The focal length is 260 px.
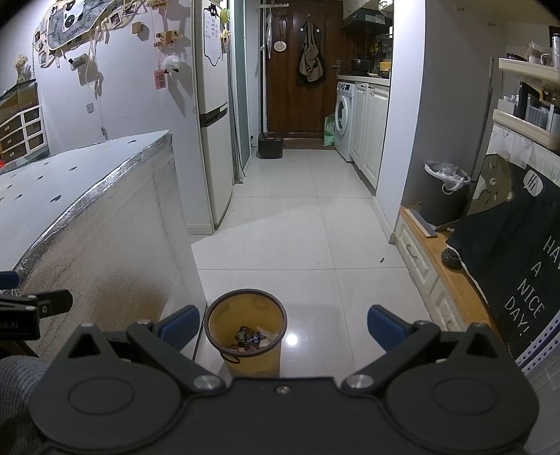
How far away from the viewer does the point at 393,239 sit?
56.86 inches

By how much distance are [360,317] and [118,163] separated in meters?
1.025

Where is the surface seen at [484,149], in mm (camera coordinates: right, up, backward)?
(973, 460, -950)

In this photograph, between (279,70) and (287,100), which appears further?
(287,100)

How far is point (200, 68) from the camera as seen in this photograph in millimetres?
994

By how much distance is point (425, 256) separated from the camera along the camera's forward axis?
3.520 feet

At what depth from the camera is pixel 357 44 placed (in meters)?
2.433

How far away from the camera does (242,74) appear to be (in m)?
1.896

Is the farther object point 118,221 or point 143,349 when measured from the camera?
point 118,221

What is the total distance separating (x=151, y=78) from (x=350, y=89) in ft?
6.117

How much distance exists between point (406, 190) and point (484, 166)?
54.6 centimetres

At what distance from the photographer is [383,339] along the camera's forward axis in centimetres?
11.1

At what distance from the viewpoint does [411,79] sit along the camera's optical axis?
1.019 metres

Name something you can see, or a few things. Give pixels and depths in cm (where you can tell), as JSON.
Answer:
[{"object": "dark printed cloth", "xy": [518, 252]}, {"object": "low wooden cabinet", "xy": [452, 280], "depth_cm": 86.8}, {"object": "yellow bin", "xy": [245, 361], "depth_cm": 67.1}, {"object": "grey lined bin", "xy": [445, 189], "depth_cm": 102.7}]

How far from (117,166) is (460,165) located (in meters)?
1.455

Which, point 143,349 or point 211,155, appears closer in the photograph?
point 143,349

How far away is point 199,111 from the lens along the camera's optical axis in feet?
3.692

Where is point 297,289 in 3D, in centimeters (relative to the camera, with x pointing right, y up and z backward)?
(5.0, -21.4, -118.9)
